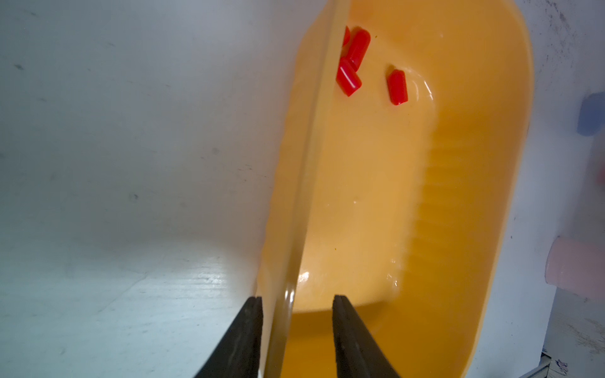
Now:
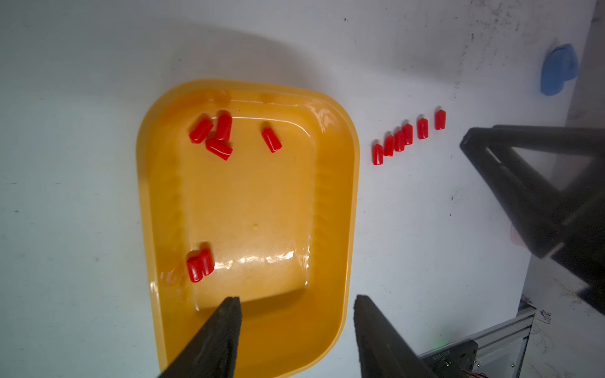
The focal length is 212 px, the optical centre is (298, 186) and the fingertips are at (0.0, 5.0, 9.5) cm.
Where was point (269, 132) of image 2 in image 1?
[401, 76]
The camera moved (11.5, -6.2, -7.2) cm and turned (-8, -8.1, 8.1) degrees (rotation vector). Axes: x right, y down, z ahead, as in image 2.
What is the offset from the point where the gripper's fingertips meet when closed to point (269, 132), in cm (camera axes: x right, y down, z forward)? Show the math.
Same point in image 1: (401, 76)
Lens distortion: small
Without the rotation = (401, 76) rotated by (8, 8.1, -8.1) degrees = (431, 4)
Shift in x = 431 - 269 = 162 px
Pixels from centre = 431 - 298 = 133 px
Depth = (focal length * move right - pixels from centre * move ahead) / shift = (212 * 11.5 - 133 * (-7.2)) / 162 = (2438 - (-957.6)) / 162 = 3395.6 / 162 = 21.0 cm
Right of the camera ~ -2.9 cm
Down from the camera ~ -5.1 cm
From the fingertips = (right, down, depth) - fingertips = (-2.9, -5.1, 21.0) - (0.0, 5.0, 9.5) = (-2.9, -10.1, 11.5) cm
Would the fingertips close on that exact spot? no
